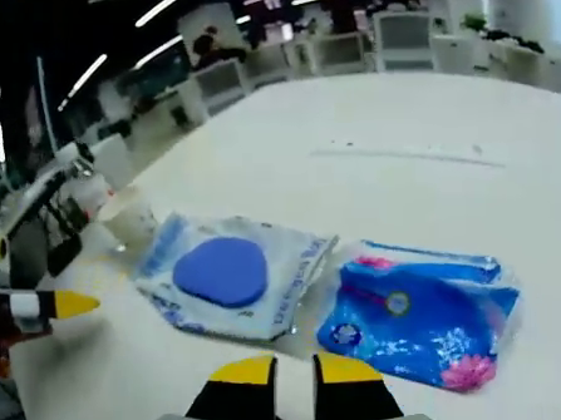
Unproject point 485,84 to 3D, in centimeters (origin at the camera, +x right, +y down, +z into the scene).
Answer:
(58.1, -38.4, 53.5)

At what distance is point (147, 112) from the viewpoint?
3.844 metres

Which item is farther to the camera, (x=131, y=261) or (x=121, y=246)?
(x=121, y=246)

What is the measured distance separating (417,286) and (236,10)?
4.090 metres

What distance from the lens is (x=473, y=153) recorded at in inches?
11.52

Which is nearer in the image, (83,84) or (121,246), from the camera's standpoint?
(121,246)

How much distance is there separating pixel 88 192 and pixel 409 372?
39.4cm

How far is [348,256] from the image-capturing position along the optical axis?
22.5 cm

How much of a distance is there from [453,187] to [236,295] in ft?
0.835

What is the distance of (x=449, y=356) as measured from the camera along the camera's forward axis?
0.124 meters

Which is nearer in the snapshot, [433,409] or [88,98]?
[433,409]

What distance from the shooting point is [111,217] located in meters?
0.279

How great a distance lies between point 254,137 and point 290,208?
285 mm

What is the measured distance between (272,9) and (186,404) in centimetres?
379.7

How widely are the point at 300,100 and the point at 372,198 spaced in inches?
19.32

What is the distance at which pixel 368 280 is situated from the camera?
164 millimetres

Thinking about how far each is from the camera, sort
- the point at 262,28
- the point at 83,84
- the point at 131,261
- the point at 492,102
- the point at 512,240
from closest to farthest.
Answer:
the point at 512,240 → the point at 131,261 → the point at 492,102 → the point at 262,28 → the point at 83,84

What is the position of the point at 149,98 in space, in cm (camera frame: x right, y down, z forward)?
(-214.8, -190.2, 376.9)

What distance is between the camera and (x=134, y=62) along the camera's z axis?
3.411 m

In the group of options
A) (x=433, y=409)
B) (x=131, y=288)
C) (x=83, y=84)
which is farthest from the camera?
(x=83, y=84)

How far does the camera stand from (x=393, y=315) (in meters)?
0.159

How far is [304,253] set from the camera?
22.1cm

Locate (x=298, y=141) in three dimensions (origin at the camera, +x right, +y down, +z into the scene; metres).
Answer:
(0.030, -0.121, 0.453)
